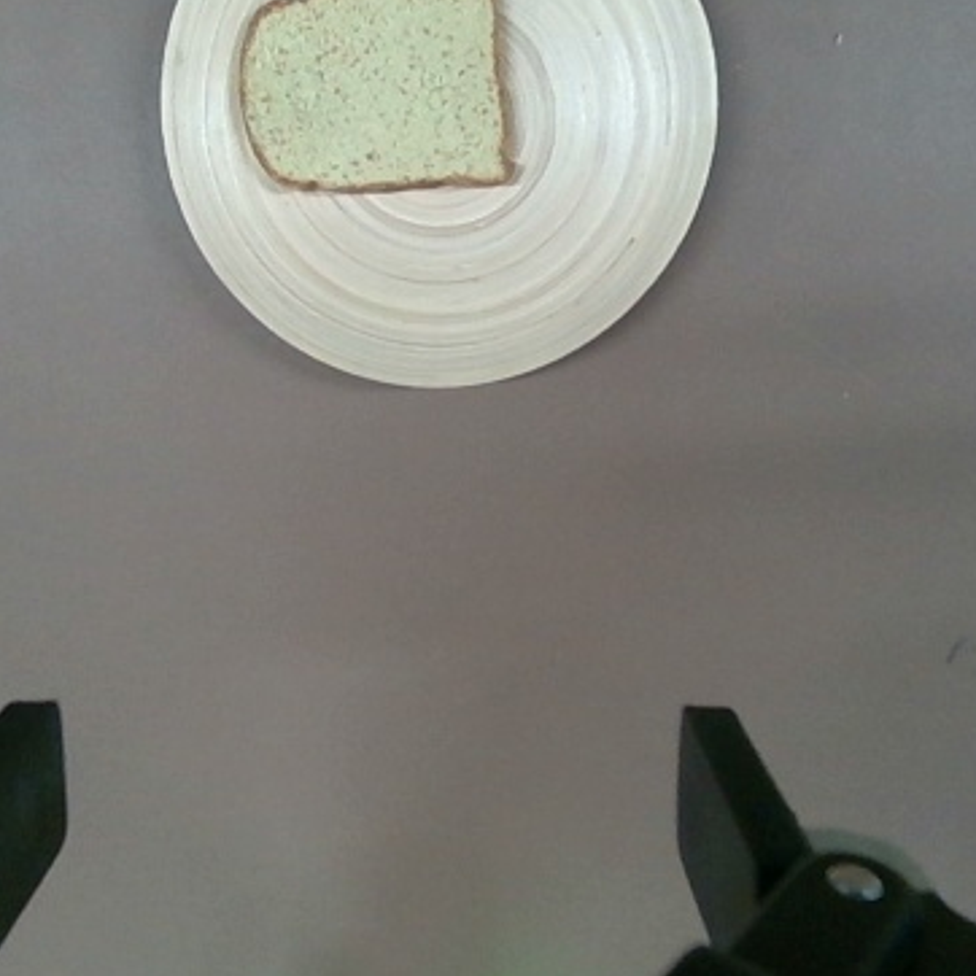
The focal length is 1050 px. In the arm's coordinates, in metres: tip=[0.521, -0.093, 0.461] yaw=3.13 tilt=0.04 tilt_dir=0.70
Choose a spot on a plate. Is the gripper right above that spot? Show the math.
Plate: pixel (448, 287)
Going straight down, the gripper lands at: (444, 388)
Gap right in the image ~ 0.004 m
Gap up in the image ~ 0.061 m
Image right, in the arm's axes = (cos(yaw), sin(yaw)) = (cos(3.13), sin(3.13)) = (-1.000, 0.012)
Image up, in the arm's axes = (-sin(yaw), cos(yaw)) = (-0.012, -1.000)
Move = gap right * image right + gap up * image up = 0.004 * (-1.000, 0.012) + 0.061 * (-0.012, -1.000) = (-0.005, -0.061) m
New position = tip + move = (0.521, -0.093) + (-0.005, -0.061) = (0.516, -0.154) m
Distance to move = sqrt((-0.005)**2 + (-0.061)**2) = 0.061 m
Lined up (within 0.02 m)? 0.061 >= 0.02, so no
